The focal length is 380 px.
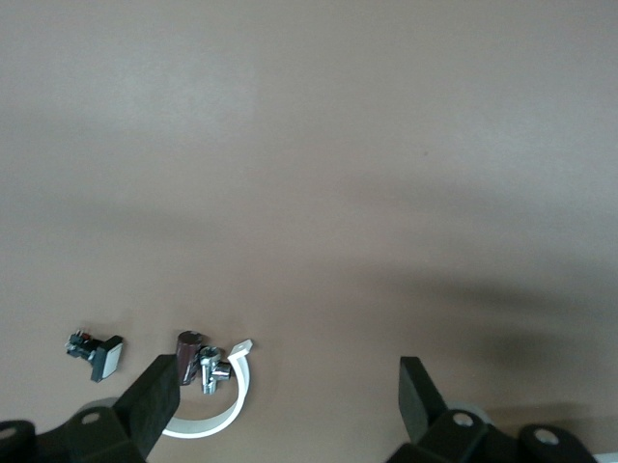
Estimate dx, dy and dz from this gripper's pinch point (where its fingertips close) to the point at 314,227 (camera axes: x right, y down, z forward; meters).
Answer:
(0.013, -0.072, 0.270)

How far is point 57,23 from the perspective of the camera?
0.391 meters

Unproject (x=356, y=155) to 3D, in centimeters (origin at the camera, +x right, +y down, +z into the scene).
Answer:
(4.9, -8.8, 41.3)

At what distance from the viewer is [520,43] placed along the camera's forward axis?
14.97 inches

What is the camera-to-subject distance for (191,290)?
460 mm

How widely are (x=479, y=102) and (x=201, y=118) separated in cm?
30.0

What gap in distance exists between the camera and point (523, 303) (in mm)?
448

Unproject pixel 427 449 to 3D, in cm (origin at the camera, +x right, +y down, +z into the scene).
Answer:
(2.7, 5.1, 8.8)

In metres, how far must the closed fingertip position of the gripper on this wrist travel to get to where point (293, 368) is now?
0.335

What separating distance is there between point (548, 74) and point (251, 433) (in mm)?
561

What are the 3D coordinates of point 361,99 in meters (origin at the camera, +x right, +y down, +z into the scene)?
(0.053, -0.145, 0.399)

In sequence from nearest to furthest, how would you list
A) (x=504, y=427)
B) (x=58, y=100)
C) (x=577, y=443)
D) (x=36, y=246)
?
(x=577, y=443)
(x=58, y=100)
(x=36, y=246)
(x=504, y=427)

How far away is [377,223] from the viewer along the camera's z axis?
43.1 centimetres

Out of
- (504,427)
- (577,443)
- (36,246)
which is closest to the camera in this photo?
(577,443)

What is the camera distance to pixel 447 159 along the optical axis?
16.17 inches

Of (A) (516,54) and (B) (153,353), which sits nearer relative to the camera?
(A) (516,54)

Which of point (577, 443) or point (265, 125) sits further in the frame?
point (265, 125)

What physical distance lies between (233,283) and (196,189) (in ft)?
0.392

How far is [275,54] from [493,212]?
29.7cm

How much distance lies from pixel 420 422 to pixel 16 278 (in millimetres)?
529

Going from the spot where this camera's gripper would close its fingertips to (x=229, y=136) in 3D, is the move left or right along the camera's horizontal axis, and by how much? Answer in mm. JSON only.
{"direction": "left", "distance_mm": 81}

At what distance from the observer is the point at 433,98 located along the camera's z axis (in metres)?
0.396

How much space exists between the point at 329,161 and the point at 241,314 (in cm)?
21.6

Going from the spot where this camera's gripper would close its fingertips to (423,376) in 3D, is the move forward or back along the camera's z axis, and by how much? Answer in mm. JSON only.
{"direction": "back", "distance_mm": 31}

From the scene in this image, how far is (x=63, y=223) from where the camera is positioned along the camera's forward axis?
17.50 inches

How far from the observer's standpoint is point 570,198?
1.366ft

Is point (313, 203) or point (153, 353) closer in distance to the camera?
point (313, 203)
